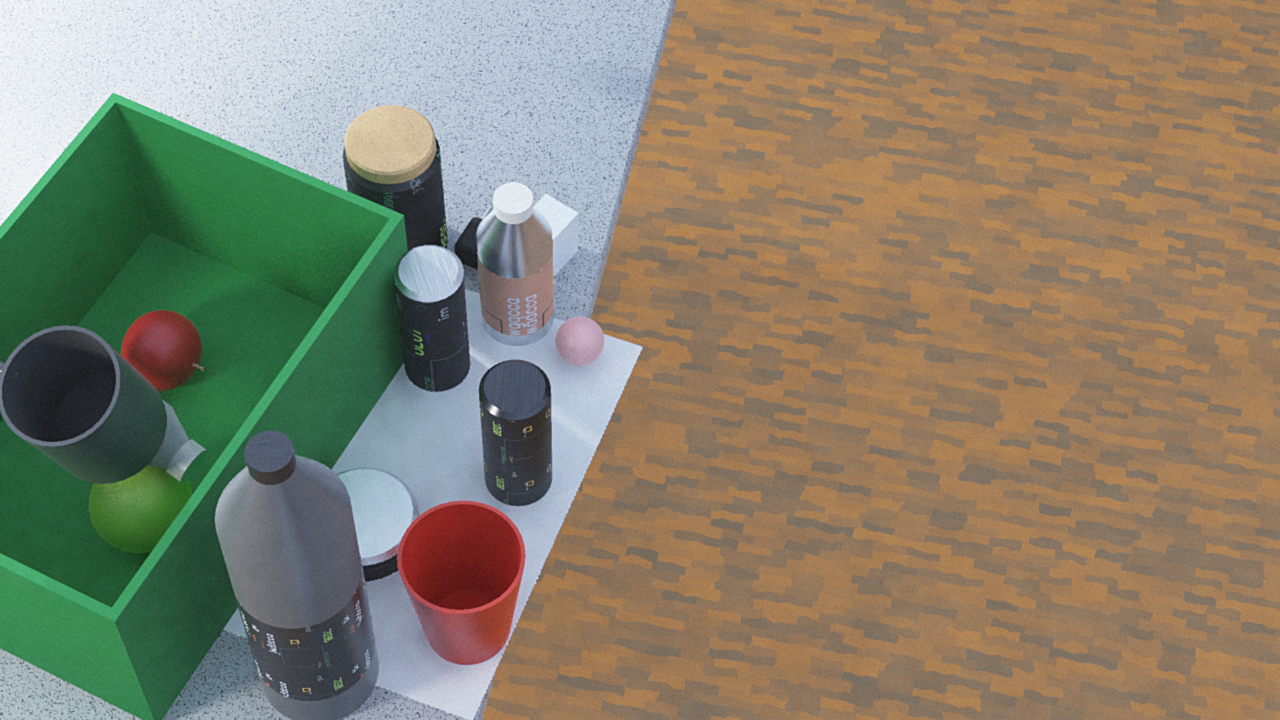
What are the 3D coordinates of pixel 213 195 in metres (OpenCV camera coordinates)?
(-0.339, -0.131, 1.686)

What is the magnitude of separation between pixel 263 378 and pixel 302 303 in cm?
7.8

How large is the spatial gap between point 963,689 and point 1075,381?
1.567 ft

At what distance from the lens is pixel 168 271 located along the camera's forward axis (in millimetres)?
1762

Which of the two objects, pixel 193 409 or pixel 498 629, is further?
pixel 193 409

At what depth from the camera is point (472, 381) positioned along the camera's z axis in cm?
171.3

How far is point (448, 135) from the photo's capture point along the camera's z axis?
6.087 feet

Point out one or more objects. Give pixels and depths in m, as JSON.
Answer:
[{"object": "ball", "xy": [579, 341], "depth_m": 1.693}, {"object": "cup", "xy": [463, 576], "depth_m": 1.590}]

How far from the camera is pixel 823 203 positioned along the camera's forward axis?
115.30 inches

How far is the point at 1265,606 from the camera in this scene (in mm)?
2600

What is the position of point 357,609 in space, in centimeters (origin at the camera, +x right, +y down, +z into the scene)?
(-19.3, 17.1, 145.1)

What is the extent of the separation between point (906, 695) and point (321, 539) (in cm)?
131.1

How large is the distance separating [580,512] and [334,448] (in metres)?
1.018

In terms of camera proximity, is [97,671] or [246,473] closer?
[246,473]

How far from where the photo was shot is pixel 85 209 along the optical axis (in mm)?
1667

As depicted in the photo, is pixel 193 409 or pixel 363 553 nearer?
pixel 363 553

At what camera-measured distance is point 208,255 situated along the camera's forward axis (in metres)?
1.768

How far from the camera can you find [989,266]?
9.436 feet
